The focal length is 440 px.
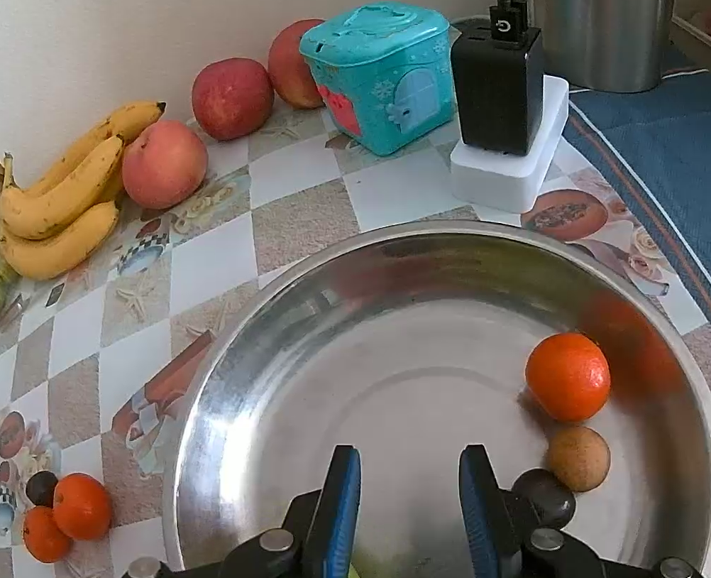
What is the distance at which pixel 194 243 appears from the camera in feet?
0.979

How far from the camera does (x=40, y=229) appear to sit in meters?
0.317

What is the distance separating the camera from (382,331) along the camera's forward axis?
215 millimetres

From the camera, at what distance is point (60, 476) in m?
0.231

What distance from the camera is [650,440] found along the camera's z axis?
141 mm

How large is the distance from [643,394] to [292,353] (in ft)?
0.543

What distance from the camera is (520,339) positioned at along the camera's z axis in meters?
0.192

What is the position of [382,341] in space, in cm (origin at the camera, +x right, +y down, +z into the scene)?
(1.3, 2.6, 21.3)

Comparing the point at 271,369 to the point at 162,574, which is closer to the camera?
the point at 162,574

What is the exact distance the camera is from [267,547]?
74 millimetres

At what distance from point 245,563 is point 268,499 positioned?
5.03 inches

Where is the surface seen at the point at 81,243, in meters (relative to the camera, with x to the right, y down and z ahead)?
(-0.241, -0.047, 0.327)

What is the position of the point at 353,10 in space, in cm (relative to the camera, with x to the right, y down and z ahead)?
(-0.7, -19.7, 26.1)

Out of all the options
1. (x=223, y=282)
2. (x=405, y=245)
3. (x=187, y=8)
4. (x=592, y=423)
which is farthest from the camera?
(x=187, y=8)

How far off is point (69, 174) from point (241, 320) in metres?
0.286

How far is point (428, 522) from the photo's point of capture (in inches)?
6.37

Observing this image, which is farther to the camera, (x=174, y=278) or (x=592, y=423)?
(x=174, y=278)

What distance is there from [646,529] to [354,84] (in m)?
0.275

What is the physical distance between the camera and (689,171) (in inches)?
8.66

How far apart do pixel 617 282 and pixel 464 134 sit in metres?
0.117

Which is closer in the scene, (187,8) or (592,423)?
(592,423)

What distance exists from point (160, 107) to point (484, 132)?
0.290m

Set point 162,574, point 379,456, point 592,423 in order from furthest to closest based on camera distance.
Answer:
point 379,456 > point 592,423 > point 162,574
